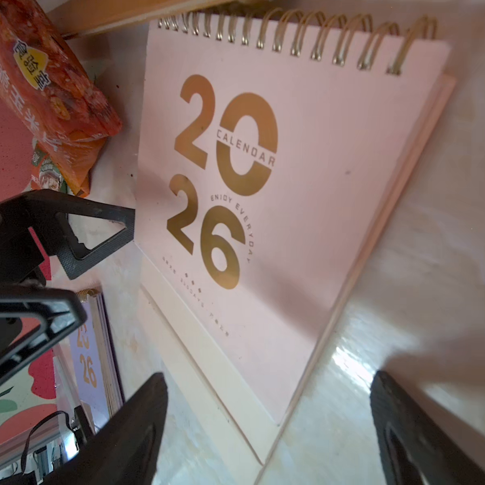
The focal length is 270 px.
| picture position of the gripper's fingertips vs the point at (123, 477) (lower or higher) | higher |
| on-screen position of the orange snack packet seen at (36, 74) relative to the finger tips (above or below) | above |
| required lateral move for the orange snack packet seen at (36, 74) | left |
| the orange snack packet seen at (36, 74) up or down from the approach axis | up |
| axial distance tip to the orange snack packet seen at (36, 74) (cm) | 15.7 |
